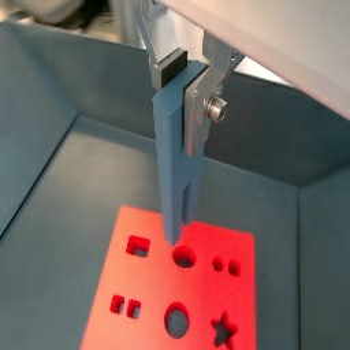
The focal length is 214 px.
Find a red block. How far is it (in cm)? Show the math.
Location: (148, 290)
Opposite edges: (101, 277), (253, 277)
Apparent span = 253 − 101 = 152 px
Physical span ≈ 23.0 cm
Depth = focal length × physical span ÷ apparent span = 214 × 23.0 ÷ 152 = 32.4 cm
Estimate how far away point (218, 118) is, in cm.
11.7
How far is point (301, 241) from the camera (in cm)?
38.6
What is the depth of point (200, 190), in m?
0.45
